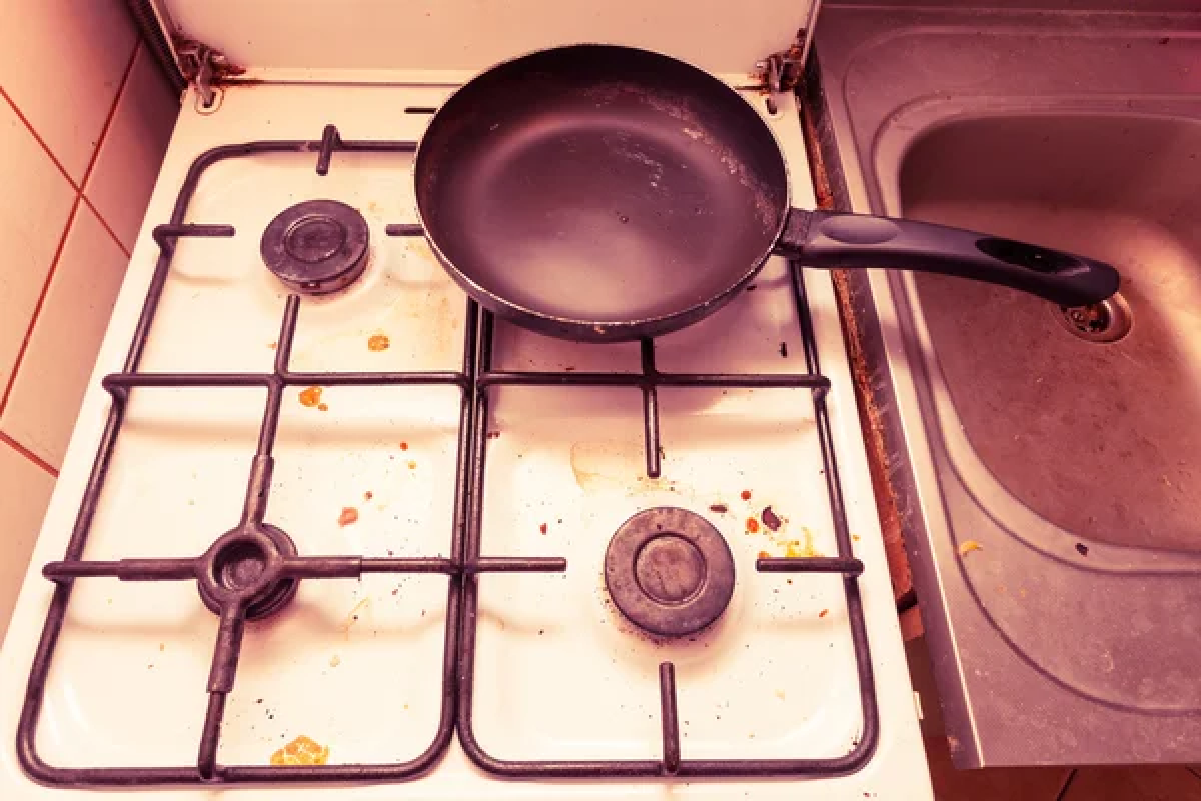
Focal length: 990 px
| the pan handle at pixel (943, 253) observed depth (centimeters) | 56.5 |
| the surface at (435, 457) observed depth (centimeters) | 57.1 |
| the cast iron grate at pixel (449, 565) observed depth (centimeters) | 51.2 |
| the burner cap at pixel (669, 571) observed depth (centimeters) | 52.5 |
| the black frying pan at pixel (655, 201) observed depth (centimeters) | 63.9 |
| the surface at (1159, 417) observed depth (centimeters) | 72.0 |
